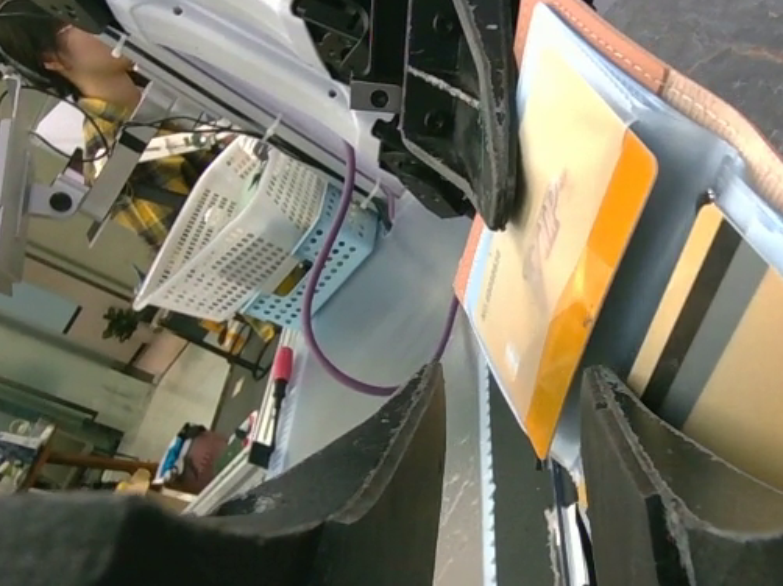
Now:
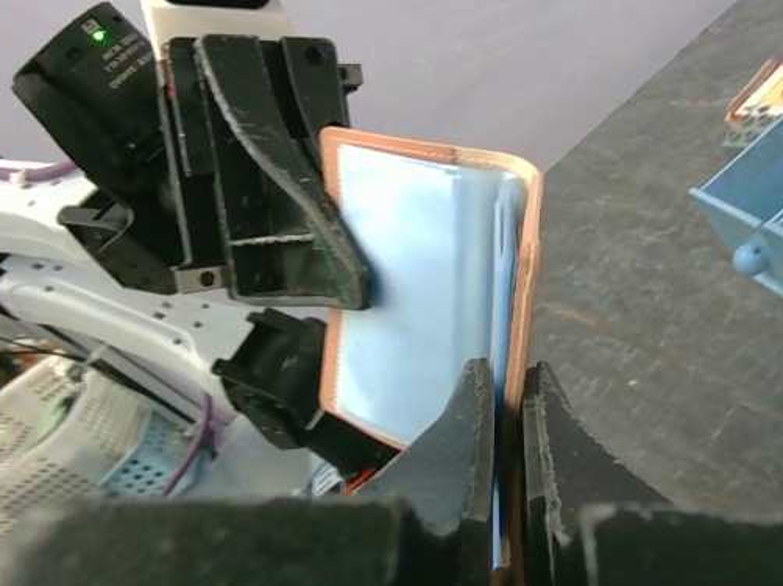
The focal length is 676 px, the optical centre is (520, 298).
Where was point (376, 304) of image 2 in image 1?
moved
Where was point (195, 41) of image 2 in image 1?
out of view
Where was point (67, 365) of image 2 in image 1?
[253, 143]
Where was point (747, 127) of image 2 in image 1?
out of view
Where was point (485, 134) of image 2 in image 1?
out of view
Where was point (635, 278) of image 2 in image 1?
out of view
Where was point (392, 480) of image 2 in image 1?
on the gripper
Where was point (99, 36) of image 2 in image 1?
moved
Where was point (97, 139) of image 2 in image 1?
moved
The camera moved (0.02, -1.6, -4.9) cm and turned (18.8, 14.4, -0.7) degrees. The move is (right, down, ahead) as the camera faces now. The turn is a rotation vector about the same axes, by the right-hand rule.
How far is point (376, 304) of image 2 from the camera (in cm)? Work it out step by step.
Match in image 1: it moved, so can't triangulate
Depth: about 21.6 cm
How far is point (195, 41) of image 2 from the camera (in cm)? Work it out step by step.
Match in image 1: out of view, so can't triangulate
Depth: about 24.7 cm
